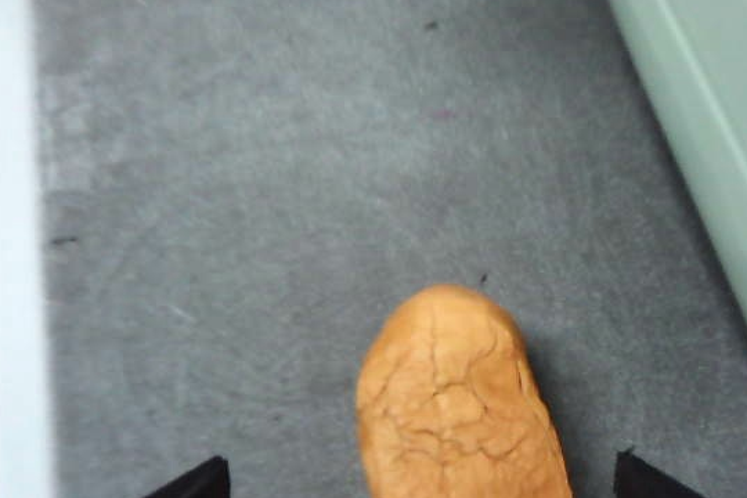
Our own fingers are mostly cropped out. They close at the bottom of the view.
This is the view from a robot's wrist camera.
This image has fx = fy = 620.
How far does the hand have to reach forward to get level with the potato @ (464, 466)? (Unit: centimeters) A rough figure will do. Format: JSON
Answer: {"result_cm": 2}
